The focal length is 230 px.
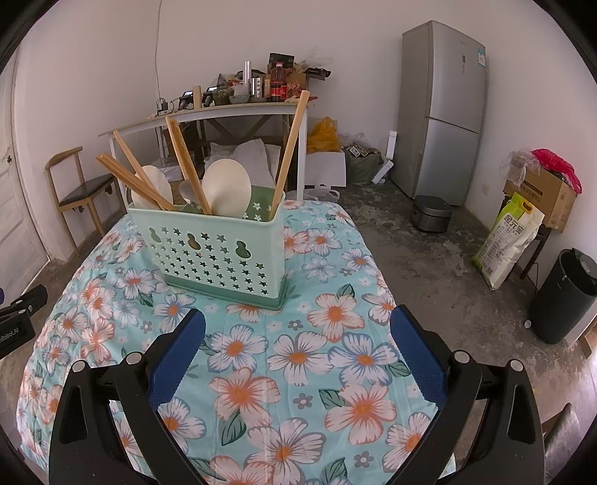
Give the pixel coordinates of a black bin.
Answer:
[563, 295]

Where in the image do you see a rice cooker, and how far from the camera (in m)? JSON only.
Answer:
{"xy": [431, 213], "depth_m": 1.283}

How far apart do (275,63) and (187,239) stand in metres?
1.819

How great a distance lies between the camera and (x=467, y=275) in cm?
104.5

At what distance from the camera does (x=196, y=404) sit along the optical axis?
17.2 cm

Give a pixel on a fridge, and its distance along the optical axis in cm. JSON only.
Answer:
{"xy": [444, 108], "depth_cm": 125.9}

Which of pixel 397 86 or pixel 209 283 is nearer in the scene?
pixel 209 283

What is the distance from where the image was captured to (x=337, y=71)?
164.6cm

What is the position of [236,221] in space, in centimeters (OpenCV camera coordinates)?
(-5.1, -2.2, 19.6)

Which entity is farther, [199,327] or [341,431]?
[341,431]

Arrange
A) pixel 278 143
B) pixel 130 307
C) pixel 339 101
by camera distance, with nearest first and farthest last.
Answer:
1. pixel 130 307
2. pixel 278 143
3. pixel 339 101

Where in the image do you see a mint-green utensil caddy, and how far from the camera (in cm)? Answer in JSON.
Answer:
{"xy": [215, 254], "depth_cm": 23.9}

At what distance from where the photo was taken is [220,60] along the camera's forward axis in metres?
1.595

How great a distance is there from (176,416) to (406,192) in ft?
6.934

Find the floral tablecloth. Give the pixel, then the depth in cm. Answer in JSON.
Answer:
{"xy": [299, 354], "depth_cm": 22.8}

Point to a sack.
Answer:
(511,239)

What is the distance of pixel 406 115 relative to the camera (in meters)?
1.653

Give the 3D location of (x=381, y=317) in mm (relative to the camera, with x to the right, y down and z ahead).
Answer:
(108, 90, 268)

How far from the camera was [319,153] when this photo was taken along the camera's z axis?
67.31 inches

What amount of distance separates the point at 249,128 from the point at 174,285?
1966 millimetres

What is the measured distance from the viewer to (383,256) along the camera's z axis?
119.4 centimetres

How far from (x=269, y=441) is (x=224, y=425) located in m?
0.045

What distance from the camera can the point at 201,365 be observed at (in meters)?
0.210
